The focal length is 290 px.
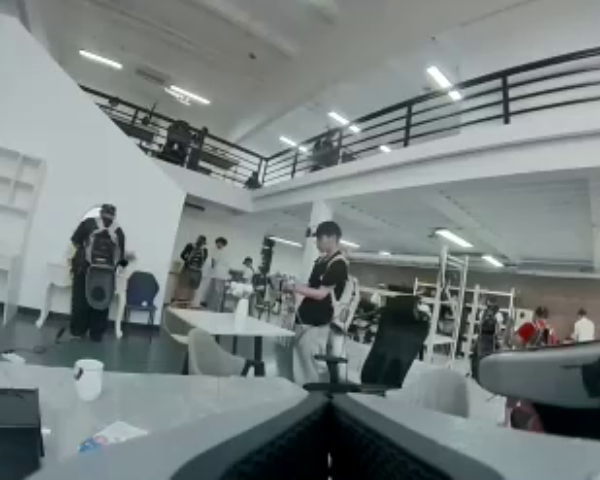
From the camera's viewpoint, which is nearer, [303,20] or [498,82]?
[498,82]

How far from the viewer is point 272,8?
5076 millimetres

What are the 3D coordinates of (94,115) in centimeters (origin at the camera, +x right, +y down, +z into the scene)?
(-276.6, -166.0, 337.8)

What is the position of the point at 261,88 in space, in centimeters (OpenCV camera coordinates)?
(-106.5, -399.2, 726.9)

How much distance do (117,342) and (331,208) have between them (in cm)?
352.5

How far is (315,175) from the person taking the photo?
466.2 cm

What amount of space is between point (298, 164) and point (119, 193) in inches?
134.58

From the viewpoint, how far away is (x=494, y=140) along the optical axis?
242.6 cm

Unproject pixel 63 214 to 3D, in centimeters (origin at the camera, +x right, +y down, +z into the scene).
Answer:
(-299.3, -33.3, 319.8)

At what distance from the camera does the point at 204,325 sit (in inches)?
70.08

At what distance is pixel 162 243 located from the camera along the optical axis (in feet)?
13.28

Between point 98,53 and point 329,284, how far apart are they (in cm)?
825.2

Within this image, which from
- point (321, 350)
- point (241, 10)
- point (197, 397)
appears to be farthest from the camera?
point (241, 10)

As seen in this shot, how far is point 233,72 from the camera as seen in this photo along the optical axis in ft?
22.27

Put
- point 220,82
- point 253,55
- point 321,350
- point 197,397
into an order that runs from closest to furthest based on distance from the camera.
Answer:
point 197,397 < point 321,350 < point 253,55 < point 220,82

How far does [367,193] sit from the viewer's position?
3816mm

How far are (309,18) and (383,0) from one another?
61.45 inches

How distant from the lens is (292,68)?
20.853 feet

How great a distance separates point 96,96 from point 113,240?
3847 mm

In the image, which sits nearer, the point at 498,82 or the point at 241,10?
the point at 498,82

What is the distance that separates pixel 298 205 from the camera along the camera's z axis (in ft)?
17.07

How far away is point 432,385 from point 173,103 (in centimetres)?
892.6

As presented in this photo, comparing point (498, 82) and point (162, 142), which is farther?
point (162, 142)
